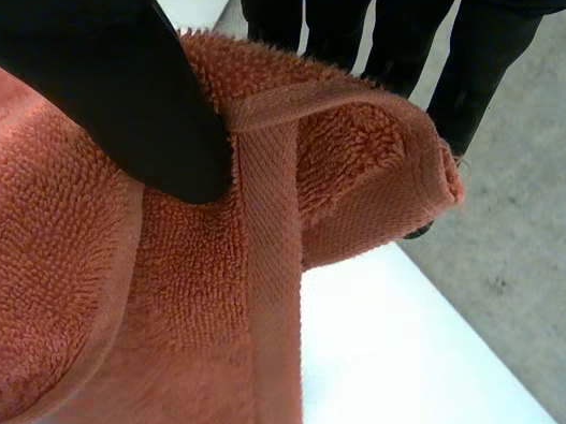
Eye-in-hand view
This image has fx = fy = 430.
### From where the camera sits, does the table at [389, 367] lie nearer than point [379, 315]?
yes

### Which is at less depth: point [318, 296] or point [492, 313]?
point [318, 296]

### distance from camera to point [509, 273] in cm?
about 59 cm

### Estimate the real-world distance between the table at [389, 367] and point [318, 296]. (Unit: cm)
about 10 cm

